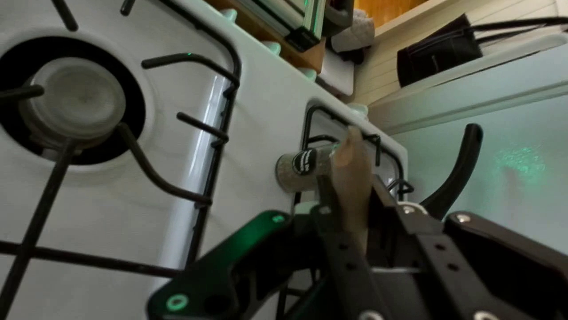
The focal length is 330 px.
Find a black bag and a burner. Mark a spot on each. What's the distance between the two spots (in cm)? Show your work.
Black bag: at (448, 48), depth ≈ 138.8 cm
Burner: at (91, 99), depth ≈ 24.3 cm
Offset in the image plane ≈ 94.2 cm
Depth offset = 138.8 − 24.3 = 114.5 cm
Distance = √(offset in the image plane² + depth offset²) = √(94.2² + 114.5²) = 148.3 cm
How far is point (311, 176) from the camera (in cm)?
30.7
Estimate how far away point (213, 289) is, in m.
0.09
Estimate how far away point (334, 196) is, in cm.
14.3
